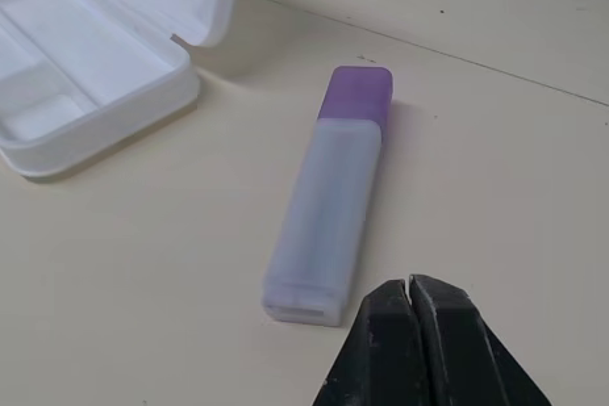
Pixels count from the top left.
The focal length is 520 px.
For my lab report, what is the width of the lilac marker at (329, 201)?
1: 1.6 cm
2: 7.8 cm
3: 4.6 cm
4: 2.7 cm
4
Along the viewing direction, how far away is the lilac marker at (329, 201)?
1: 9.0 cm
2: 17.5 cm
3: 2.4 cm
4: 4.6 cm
2
